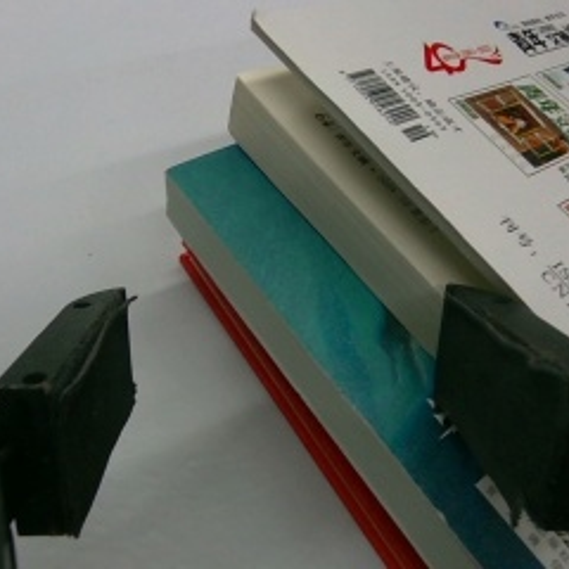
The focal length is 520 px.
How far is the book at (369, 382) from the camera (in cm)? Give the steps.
Actual span ≈ 2.8 cm
Edge pixels: (321, 426), (414, 341)
Apparent span = √((414 − 321)² + (426 − 341)²) = 126 px
Distance = focal length × actual span / apparent span = 520 × 2.8 / 126 = 11.6 cm
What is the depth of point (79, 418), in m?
0.073
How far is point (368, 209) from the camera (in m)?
0.102
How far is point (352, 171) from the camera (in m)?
0.108
